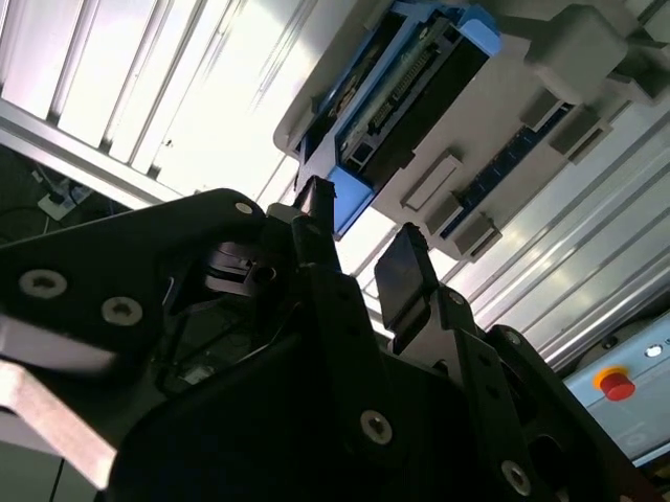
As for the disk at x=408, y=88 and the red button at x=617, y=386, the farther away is the red button.
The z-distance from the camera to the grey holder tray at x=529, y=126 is 0.30 m.
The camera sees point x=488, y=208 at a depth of 0.36 m.
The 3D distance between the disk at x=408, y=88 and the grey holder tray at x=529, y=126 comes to 0.18 m.
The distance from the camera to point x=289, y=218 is 0.13 m.
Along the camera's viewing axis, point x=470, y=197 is 0.34 m out.
